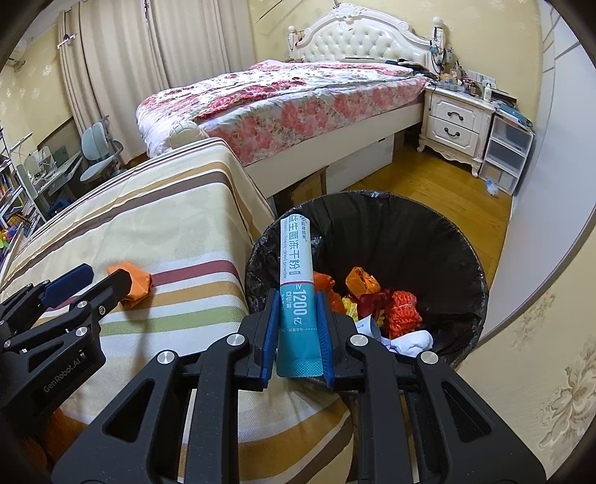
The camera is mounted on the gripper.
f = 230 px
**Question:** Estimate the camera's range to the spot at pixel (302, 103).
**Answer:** 74.0 centimeters.

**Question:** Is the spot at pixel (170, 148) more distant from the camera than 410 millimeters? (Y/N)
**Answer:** Y.

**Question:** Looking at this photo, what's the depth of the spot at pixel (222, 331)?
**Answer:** 13.0 centimeters.

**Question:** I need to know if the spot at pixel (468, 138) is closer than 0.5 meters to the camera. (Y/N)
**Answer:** N.

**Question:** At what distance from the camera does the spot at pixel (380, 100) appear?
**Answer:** 99.2 centimeters.

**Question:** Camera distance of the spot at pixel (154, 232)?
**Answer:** 20.2 centimeters.

